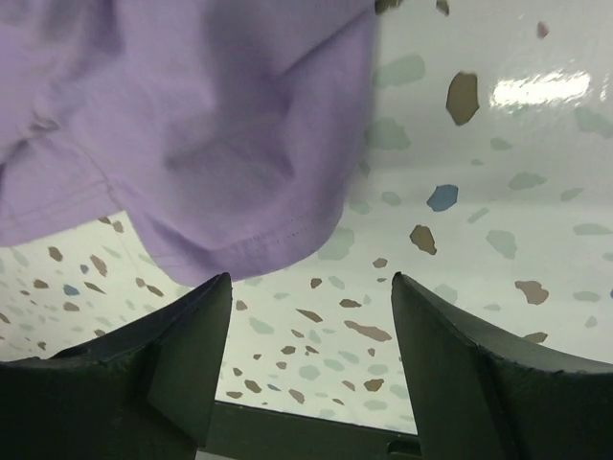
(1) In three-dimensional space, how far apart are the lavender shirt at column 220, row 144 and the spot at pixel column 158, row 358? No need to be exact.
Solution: About 93 mm.
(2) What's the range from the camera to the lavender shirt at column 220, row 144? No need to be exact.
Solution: About 149 mm.
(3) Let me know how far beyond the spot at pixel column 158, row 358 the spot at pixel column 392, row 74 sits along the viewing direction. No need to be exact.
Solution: About 69 mm.
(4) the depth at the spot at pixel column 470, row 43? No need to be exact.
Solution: About 135 mm.
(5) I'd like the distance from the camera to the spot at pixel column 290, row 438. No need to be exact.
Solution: About 362 mm.
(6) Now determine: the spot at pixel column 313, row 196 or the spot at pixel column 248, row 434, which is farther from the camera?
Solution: The spot at pixel column 248, row 434.
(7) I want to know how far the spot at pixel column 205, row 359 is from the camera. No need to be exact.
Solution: About 112 mm.
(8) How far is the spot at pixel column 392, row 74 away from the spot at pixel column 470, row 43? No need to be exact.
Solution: About 30 mm.
